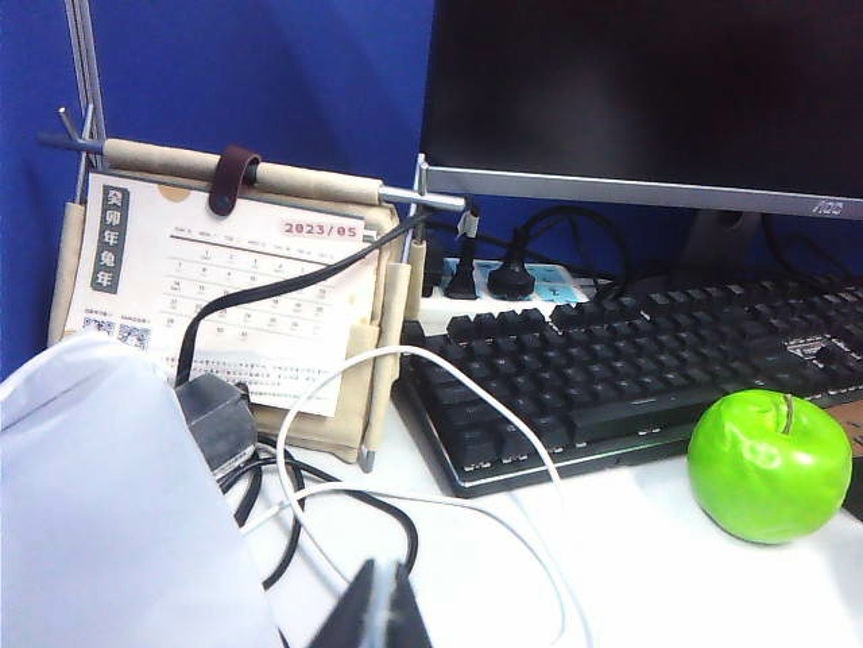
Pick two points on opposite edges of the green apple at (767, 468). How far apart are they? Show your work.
True span ≈ 8.2 cm
Opposite edges: (742, 538), (793, 397)
Span in pixels = √((793 - 742)² + (538 - 397)²) = 150 px
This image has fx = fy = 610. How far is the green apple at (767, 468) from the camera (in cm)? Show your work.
Distance from the camera = focal length · true span / span in pixels = 610 · 8.2 / 150 = 33.3 cm
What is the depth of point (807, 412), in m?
0.337
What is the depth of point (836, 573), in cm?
33.1
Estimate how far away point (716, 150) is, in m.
0.423
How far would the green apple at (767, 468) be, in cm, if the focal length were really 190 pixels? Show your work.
Distance from the camera = focal length · true span / span in pixels = 190 · 8.2 / 150 = 10.4 cm
